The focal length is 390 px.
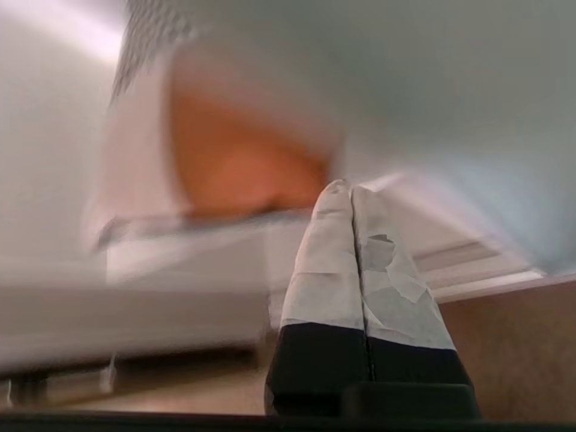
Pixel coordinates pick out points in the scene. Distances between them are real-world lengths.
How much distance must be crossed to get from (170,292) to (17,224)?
0.30 meters

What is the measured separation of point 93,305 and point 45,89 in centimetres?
38.8

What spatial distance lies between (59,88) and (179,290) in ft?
1.46

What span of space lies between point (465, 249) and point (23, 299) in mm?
812

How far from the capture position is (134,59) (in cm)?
50.7

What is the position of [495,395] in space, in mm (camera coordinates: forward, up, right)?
(765, -372, 429)

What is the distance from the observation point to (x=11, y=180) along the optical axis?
63.0 cm

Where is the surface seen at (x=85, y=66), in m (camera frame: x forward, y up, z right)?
(0.765, 0.288, -0.388)

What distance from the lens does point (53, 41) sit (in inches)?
28.63

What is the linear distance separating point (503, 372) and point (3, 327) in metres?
0.90

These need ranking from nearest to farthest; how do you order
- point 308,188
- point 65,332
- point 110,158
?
point 308,188 → point 110,158 → point 65,332

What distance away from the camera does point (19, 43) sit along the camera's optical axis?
68.1 centimetres

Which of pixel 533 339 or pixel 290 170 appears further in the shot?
pixel 533 339

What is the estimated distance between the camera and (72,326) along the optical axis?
663 millimetres

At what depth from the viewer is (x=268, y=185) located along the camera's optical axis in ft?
1.23

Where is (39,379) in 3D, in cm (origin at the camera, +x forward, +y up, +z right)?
(74.6, -30.6, -46.4)

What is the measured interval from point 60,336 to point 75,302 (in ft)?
0.19

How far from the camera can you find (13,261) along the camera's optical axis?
611 millimetres

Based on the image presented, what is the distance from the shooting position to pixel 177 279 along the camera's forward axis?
82.3 centimetres

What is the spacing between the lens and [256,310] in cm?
98.7

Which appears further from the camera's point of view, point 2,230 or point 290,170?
point 2,230

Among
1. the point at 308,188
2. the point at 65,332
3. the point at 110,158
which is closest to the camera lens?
the point at 308,188

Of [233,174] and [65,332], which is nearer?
[233,174]
